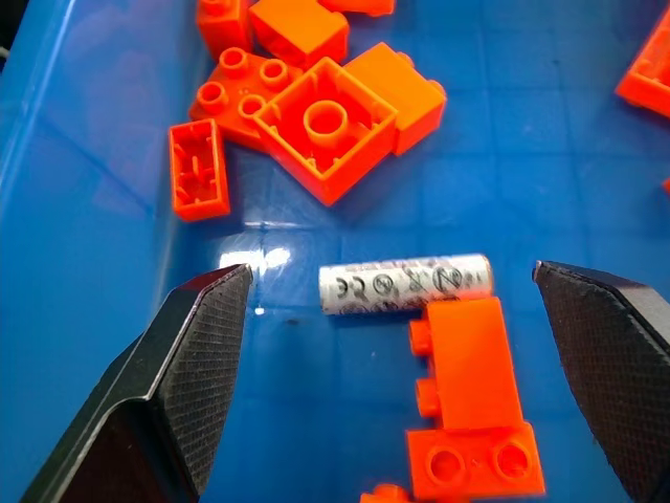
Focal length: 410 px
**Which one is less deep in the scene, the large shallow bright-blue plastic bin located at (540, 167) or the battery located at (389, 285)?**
The battery.

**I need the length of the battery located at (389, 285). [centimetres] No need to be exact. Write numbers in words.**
Five centimetres.

